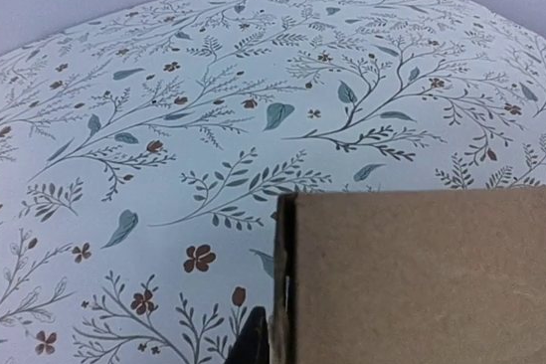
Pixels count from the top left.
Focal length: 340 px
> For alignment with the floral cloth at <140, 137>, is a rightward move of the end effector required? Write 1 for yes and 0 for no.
0
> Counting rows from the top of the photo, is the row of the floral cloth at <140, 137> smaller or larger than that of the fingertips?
smaller
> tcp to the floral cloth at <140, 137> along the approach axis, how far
0.146 m
